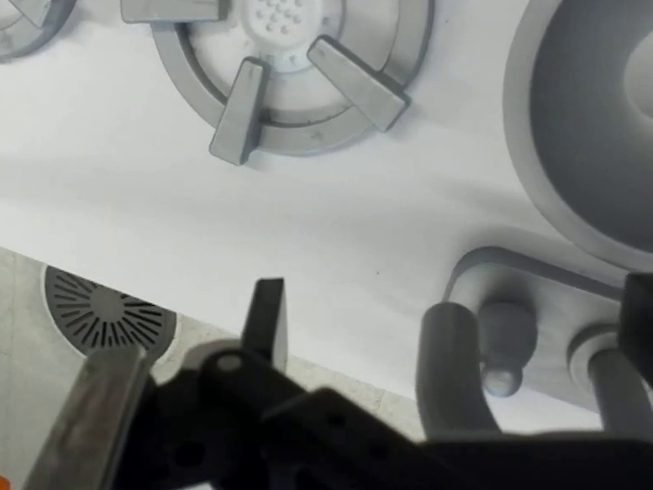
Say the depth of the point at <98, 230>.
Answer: 37.5 cm.
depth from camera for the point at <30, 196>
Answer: 38.2 cm.
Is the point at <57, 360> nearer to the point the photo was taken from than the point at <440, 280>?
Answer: No.
